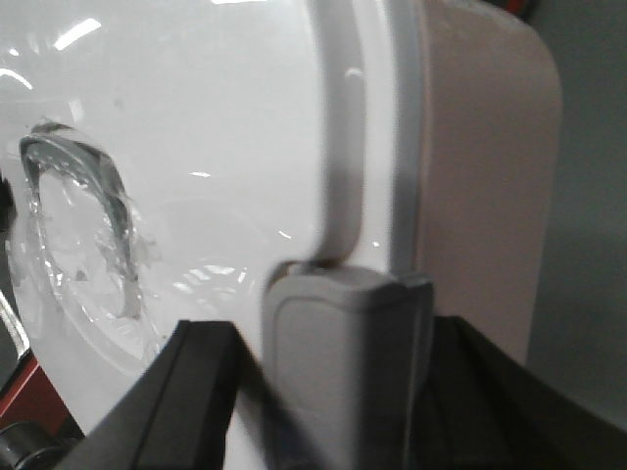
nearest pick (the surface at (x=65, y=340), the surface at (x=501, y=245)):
The surface at (x=501, y=245).
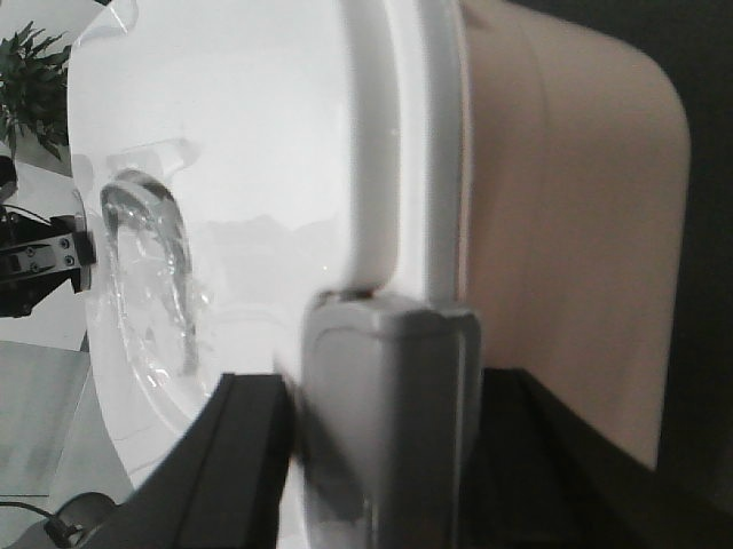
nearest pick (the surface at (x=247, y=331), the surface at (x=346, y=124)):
The surface at (x=346, y=124).
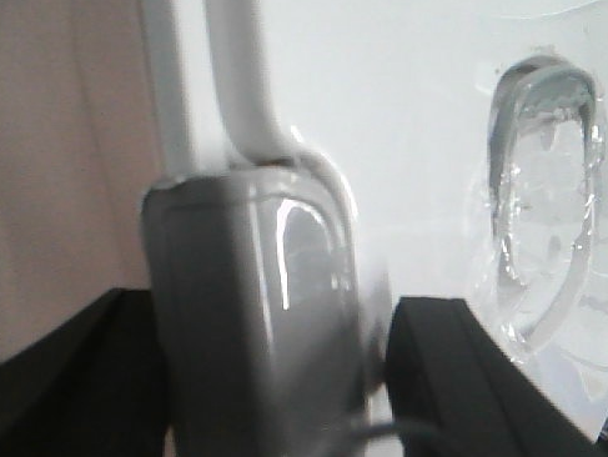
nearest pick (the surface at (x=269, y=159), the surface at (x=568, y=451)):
The surface at (x=568, y=451).
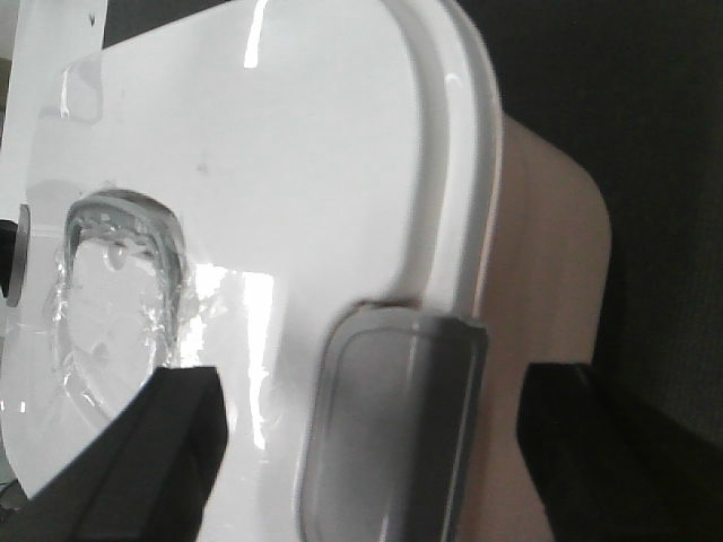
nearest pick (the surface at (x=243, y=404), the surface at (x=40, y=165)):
The surface at (x=243, y=404).
